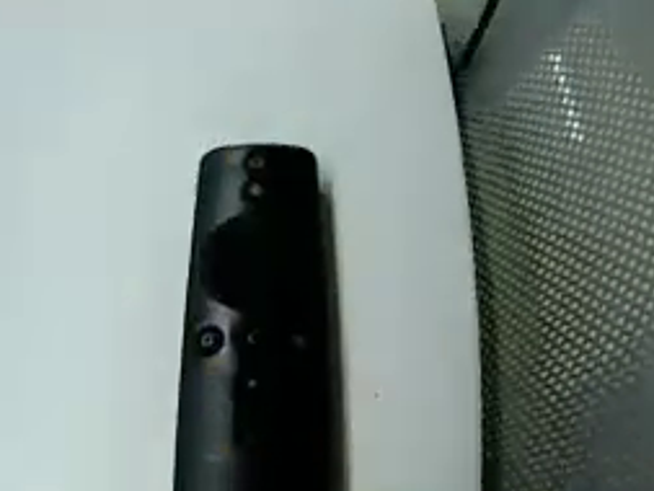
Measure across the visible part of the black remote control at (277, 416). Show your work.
Actual span ~ 3.6 cm
Edge pixels: (179, 416), (334, 416)
Apparent span = 334 - 179 = 155 px
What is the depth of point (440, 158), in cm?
18.0
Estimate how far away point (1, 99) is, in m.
0.211
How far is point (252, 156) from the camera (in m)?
0.153
